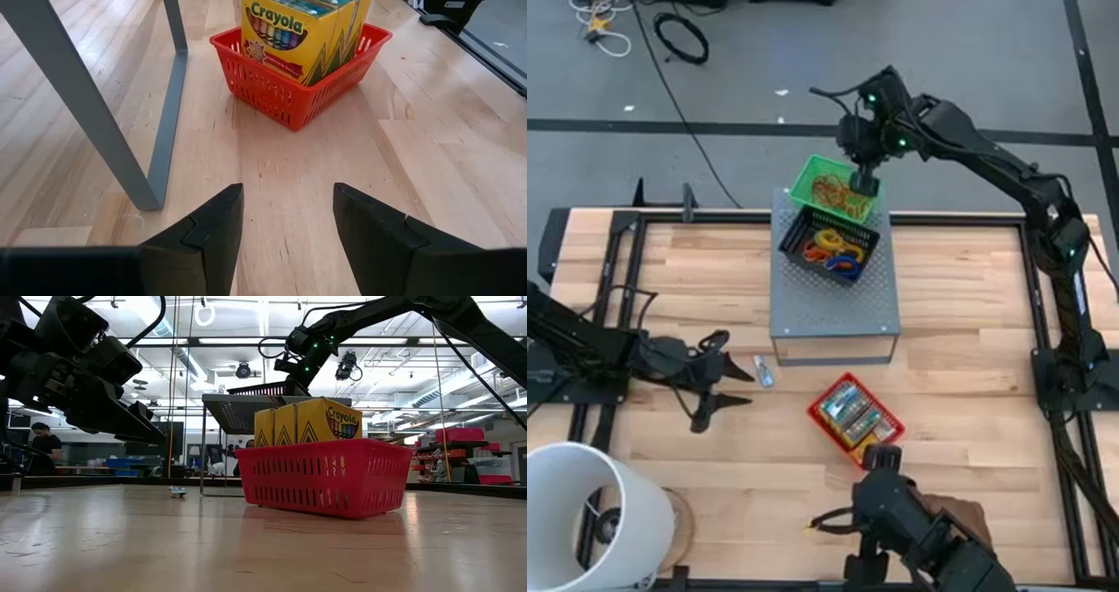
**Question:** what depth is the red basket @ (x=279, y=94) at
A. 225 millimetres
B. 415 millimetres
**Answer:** A

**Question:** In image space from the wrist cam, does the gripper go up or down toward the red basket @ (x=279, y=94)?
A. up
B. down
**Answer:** A

